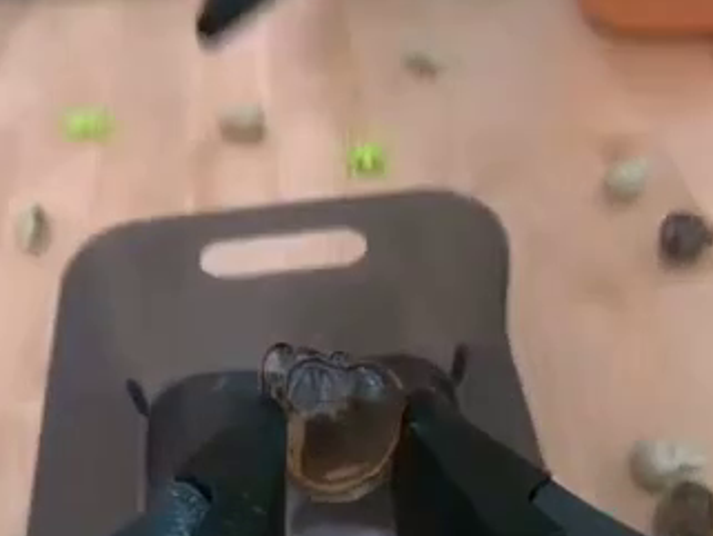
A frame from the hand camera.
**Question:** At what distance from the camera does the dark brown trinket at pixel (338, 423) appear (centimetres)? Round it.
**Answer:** I'd estimate 10 cm.

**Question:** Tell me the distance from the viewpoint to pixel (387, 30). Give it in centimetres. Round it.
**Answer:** Maybe 45 cm.

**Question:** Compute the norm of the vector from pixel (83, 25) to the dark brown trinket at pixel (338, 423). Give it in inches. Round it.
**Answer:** Around 17 in.

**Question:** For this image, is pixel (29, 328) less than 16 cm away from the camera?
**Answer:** nope

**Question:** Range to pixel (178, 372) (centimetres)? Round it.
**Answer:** 28 cm.

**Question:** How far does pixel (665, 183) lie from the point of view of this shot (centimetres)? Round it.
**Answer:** Maybe 36 cm.

